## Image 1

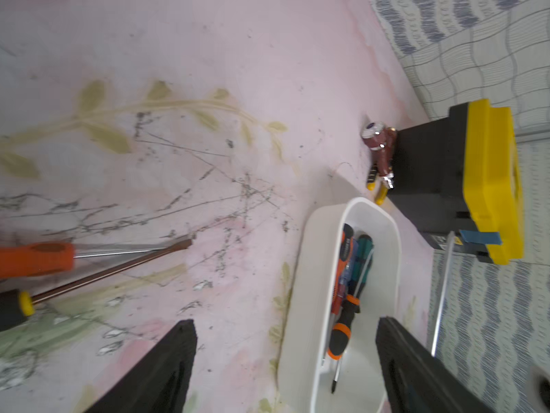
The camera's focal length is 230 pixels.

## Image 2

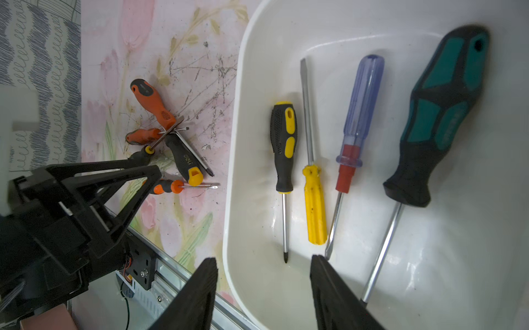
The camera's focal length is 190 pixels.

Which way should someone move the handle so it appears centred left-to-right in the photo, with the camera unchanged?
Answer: left
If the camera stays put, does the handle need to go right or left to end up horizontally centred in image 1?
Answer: right
